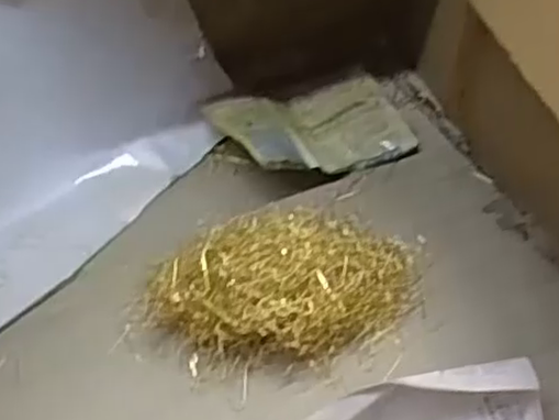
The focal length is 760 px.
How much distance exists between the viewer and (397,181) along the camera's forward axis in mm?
756

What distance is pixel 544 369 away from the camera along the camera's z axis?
1.983 ft

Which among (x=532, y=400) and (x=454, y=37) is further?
(x=454, y=37)

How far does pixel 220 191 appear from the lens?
0.742 metres

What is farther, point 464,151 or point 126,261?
point 464,151

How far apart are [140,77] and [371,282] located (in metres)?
0.312

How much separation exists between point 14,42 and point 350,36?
389mm

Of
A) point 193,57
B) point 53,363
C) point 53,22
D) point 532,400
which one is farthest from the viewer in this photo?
point 193,57

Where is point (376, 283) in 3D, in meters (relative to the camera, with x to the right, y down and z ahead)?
(0.082, 0.062, 0.646)

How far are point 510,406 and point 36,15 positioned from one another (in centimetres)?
51.9

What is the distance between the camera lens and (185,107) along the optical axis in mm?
789

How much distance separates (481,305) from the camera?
2.162 feet

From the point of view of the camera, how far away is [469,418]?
1.851 ft

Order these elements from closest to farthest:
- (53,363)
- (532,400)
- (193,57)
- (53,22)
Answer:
(532,400)
(53,363)
(53,22)
(193,57)

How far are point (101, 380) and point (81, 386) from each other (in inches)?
0.63

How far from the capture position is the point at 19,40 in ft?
2.258

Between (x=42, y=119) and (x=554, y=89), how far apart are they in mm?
462

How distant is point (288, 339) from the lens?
59.0cm

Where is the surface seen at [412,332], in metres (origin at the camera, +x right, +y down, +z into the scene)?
(0.111, 0.102, 0.636)

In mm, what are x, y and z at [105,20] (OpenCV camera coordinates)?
(-164, -179, 721)

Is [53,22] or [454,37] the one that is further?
[454,37]

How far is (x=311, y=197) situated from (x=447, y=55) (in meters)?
0.214

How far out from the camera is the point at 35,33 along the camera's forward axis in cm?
69.4
